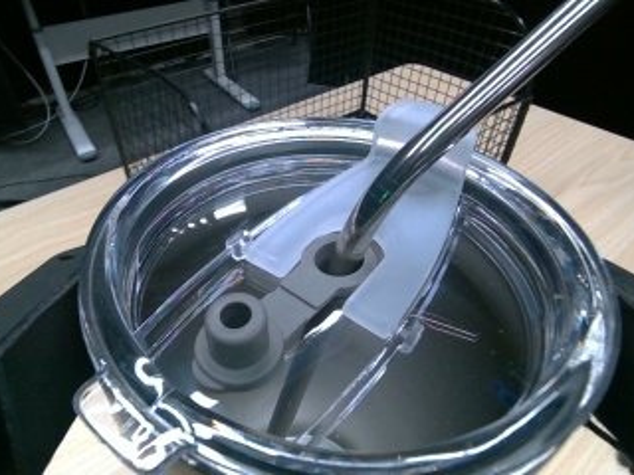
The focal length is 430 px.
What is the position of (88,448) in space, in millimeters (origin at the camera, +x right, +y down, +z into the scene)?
(-140, 129, 251)

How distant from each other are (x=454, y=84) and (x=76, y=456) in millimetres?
673

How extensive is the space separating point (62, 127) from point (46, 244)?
169.7 centimetres

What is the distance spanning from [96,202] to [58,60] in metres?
1.63

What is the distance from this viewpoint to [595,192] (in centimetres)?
47.1

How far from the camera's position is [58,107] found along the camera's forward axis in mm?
1835

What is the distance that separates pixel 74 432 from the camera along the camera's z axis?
256mm

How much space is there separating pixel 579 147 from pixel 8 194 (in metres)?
1.65

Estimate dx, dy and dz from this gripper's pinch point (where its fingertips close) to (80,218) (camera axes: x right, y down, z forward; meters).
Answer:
(-0.236, -0.026, 0.295)

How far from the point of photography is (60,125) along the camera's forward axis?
1.79 meters

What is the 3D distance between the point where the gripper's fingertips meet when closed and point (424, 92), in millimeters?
607

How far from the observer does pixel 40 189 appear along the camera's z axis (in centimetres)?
145.2

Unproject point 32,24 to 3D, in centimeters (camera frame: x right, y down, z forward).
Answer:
(-106.5, -79.9, 152.1)

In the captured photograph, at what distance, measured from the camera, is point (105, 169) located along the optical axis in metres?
1.55

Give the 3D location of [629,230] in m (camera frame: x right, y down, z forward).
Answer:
(0.293, -0.007, 0.426)

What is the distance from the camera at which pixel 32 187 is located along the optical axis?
146.3 centimetres

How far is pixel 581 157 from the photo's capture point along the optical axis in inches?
20.64

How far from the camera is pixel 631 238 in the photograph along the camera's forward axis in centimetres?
41.8

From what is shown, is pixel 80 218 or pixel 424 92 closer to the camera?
pixel 80 218

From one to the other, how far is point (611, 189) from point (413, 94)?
0.942 feet

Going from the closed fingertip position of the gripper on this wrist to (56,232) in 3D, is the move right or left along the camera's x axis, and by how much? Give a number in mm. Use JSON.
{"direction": "left", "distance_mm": 251}

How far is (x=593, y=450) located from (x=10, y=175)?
1.84 meters
